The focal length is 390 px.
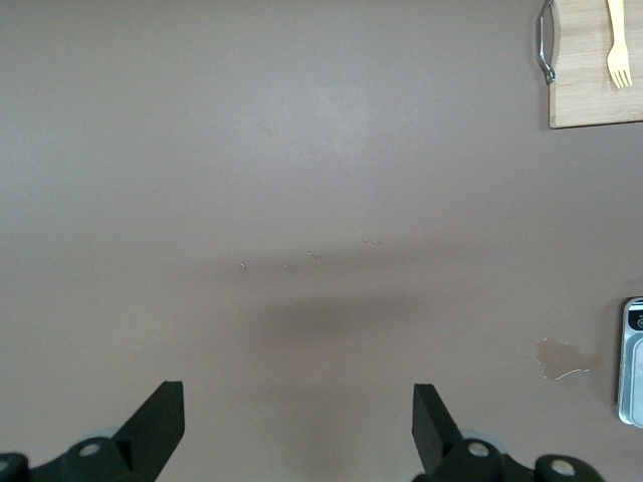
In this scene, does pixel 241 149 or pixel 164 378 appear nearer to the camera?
pixel 241 149

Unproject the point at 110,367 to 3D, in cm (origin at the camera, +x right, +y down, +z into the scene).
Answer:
(-34.1, 19.3, 61.4)

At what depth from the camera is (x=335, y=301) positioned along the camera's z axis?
58.8 cm

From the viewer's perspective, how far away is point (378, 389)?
2.007ft

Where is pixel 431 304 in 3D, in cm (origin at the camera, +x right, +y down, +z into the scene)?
(16.1, 8.9, 58.6)

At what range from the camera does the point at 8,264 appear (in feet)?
1.924

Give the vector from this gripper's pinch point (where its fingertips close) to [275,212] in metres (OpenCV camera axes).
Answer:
(-0.060, -0.110, 0.401)

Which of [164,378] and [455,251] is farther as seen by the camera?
[164,378]

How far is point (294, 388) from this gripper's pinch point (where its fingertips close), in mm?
480

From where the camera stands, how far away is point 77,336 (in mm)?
606

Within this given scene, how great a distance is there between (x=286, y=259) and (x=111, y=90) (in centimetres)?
34.1

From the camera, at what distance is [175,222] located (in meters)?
0.570

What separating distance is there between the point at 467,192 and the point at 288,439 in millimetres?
478

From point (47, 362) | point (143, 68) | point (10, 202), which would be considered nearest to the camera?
point (143, 68)

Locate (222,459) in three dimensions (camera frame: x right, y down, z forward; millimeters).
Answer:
(-169, 354, 639)

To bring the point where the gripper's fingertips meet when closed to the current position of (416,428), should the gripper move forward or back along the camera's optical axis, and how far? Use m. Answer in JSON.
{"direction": "back", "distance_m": 0.019}

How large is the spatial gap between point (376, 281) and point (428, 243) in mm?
95

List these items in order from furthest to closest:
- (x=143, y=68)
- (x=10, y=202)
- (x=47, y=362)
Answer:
(x=47, y=362) → (x=10, y=202) → (x=143, y=68)

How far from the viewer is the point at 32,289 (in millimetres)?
593

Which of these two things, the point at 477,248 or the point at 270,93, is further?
the point at 477,248

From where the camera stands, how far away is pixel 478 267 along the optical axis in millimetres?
575

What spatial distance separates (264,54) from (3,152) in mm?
402

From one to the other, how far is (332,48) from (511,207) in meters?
0.336

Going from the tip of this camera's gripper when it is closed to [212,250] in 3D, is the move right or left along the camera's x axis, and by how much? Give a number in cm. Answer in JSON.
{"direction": "left", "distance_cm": 15.6}

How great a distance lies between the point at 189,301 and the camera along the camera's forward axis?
59.2cm

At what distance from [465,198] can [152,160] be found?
1.483 feet

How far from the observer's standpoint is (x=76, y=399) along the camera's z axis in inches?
24.58
